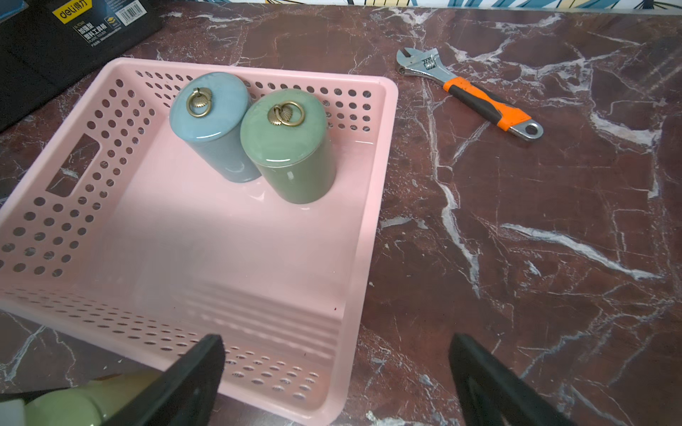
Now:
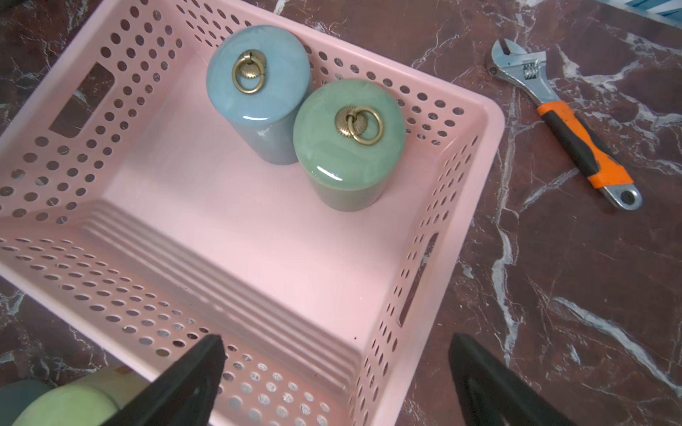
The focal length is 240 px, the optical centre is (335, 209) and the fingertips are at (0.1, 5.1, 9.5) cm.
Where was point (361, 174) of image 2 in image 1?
[297, 150]
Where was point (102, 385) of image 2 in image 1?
[88, 392]
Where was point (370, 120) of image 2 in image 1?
[293, 109]
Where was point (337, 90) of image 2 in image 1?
[267, 98]
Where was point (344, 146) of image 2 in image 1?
[278, 133]
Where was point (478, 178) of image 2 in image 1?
[385, 134]
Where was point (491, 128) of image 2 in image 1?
[388, 96]
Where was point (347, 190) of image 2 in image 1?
[289, 166]
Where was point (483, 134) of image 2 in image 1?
[384, 102]
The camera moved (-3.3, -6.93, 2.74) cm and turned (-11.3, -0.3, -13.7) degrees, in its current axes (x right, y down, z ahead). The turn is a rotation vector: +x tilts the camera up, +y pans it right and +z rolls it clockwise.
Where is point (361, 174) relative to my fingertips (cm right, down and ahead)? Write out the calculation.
Same point in image 1: (297, 150)
Lens distortion: small
Without the rotation = (297, 150) rotated by (11.3, 0.3, 13.7) degrees = (318, 89)
Shift in y = 89 - 174 = -85 px
Pixels from centre = 89 - 209 = -120 px
Depth = (focal length * move down - pixels from centre * move ahead) / shift = (240 * (-6.93) - (-120) * 2.74) / (-85) = (-1663.2 - (-328.8)) / (-85) = -1334.4 / (-85) = 15.7 cm
Right of the camera: about 1.7 cm
Down from the camera: about -2.1 cm
Offset = (right, down, depth) - fingertips = (1.7, -2.1, 15.7) - (0.1, 5.1, 9.5) = (1.6, -7.2, 6.2) cm
If I closed now, would that point be between the fingertips? no
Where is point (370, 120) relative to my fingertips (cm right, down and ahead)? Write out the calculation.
Same point in image 1: (293, 109)
Lens distortion: small
Without the rotation = (293, 109) rotated by (11.3, 0.3, 13.7) degrees = (323, 40)
Shift in y = 40 - 120 = -80 px
Pixels from centre = 40 - 209 = -169 px
Depth = (focal length * move down - pixels from centre * move ahead) / shift = (240 * (-6.93) - (-169) * 2.74) / (-80) = (-1663.2 - (-463.06)) / (-80) = -1200.14 / (-80) = 15.0 cm
Right of the camera: about 2.2 cm
Down from the camera: about -5.2 cm
Offset = (right, down, depth) - fingertips = (2.2, -5.2, 15.0) - (0.1, 5.1, 9.5) = (2.1, -10.3, 5.5) cm
If I closed now, would that point be between the fingertips? no
